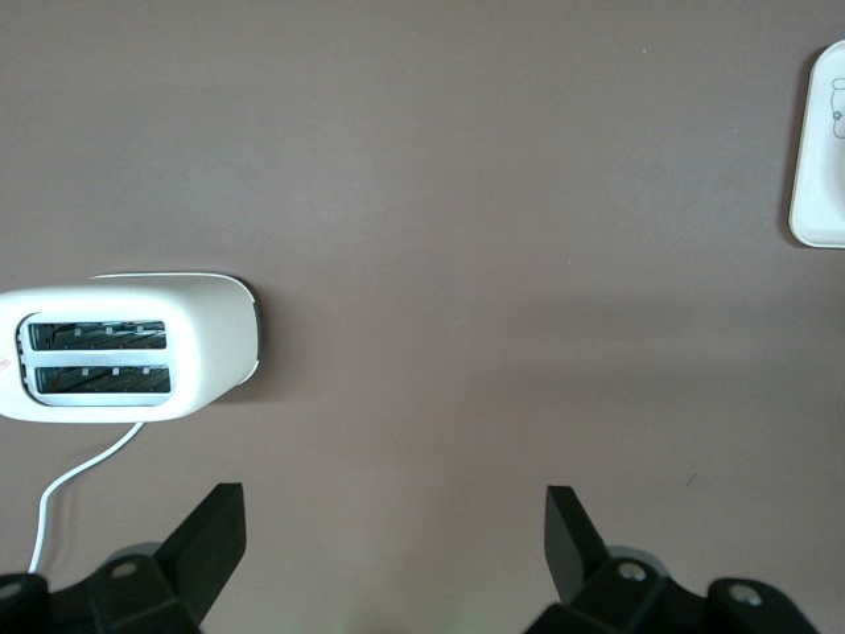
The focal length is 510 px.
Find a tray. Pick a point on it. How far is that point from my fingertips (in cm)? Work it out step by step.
Where the fingertips would meet: at (394, 516), depth ≈ 16.4 cm
Tray: at (821, 145), depth ≈ 56.4 cm
Forward = object depth − fingertip depth = 56.4 − 16.4 = 40.0 cm
Right of the fingertips ≈ 44.9 cm
Down from the fingertips ≈ -25.9 cm
Straight-line distance = √(forward² + right² + down²) = √(40.0² + 44.9² + (-25.9)²) = 65.5 cm
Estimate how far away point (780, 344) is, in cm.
61.0
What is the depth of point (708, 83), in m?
0.566
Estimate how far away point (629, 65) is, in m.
0.565
